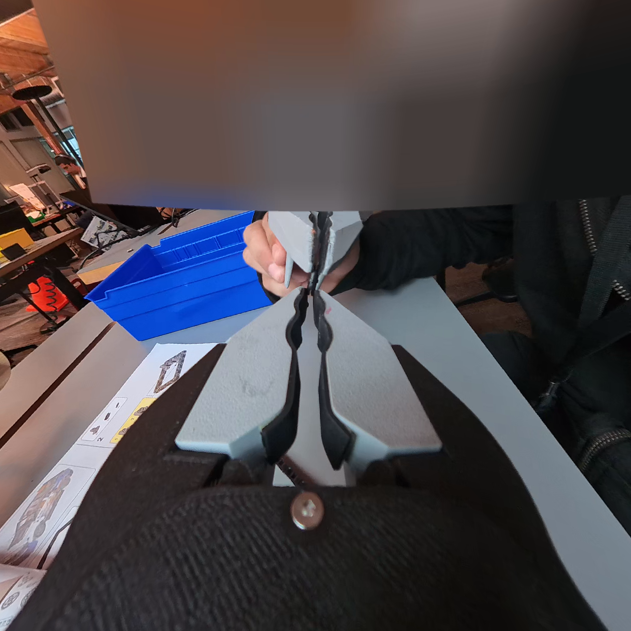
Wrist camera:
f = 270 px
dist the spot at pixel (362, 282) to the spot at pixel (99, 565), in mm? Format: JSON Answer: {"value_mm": 323}
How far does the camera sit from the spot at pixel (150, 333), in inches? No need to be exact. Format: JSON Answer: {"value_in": 18}
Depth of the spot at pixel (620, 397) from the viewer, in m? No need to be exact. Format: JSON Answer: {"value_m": 0.20}
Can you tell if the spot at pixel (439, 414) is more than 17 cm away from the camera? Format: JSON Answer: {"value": false}
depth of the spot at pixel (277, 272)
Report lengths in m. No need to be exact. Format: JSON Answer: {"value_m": 0.20}
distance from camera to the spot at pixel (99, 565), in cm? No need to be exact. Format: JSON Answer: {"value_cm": 4}
